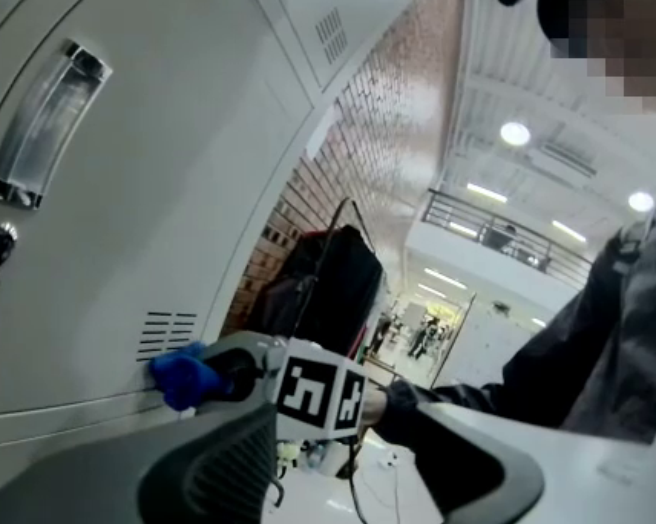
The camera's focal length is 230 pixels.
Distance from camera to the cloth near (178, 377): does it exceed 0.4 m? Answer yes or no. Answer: no
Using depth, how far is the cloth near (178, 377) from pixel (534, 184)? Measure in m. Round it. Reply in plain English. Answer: Estimated: 6.14 m.
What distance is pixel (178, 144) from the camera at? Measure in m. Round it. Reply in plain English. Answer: Around 0.18 m.
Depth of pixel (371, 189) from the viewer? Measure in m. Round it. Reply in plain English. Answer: Roughly 1.94 m from the viewpoint.
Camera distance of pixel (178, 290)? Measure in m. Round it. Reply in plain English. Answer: About 0.22 m from the camera.
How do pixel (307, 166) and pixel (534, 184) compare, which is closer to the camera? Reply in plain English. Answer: Pixel (307, 166), by the look of it.
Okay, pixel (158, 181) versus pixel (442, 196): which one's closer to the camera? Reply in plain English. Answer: Pixel (158, 181), I think.
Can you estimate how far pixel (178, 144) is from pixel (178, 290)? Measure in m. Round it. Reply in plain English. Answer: Somewhere around 0.14 m.
